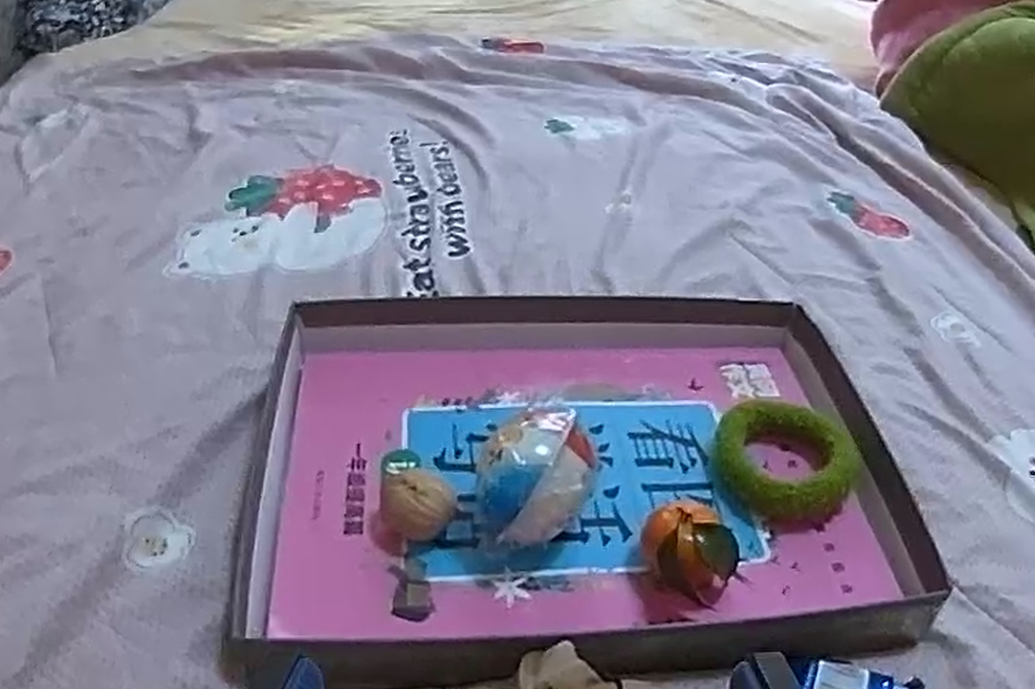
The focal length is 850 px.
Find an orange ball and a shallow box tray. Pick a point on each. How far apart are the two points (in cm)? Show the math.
Orange ball: at (688, 548), depth ≈ 34.3 cm
Shallow box tray: at (261, 552), depth ≈ 34.7 cm
Difference across the image ≈ 18.0 cm
Depth difference = 34.7 − 34.3 = 0.4 cm
Total distance = √(difference across the image² + depth difference²) = √(18.0² + 0.4²) = 18.0 cm
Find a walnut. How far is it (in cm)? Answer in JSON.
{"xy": [418, 500], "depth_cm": 36.1}
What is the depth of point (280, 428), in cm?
40.1
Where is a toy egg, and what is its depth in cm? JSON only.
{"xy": [538, 477], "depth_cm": 34.5}
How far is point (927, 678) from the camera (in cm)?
33.0
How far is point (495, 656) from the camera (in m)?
0.312
